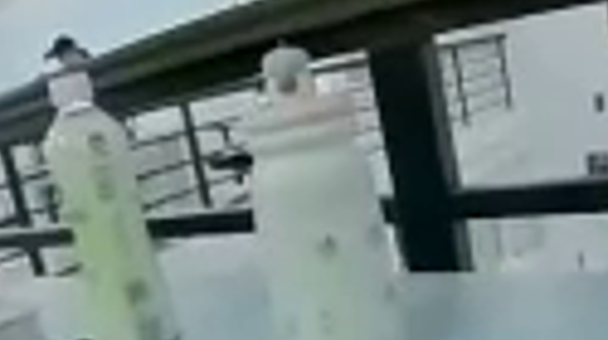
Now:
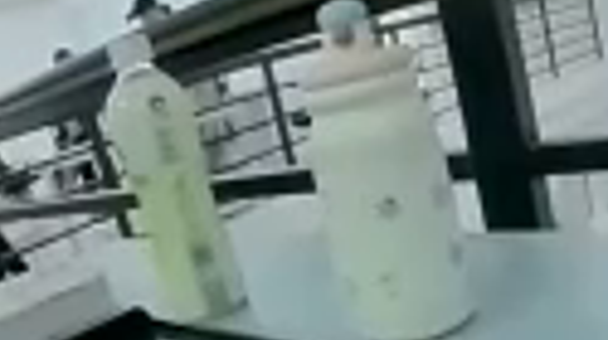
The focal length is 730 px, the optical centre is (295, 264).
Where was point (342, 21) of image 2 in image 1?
[287, 68]
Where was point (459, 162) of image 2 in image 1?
[388, 205]
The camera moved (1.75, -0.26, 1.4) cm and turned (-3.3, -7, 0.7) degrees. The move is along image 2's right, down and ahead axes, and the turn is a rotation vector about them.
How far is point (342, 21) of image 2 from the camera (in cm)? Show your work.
In image 1: (287, 68)
Lens distortion: too large to triangulate
Depth ≈ 38.5 cm
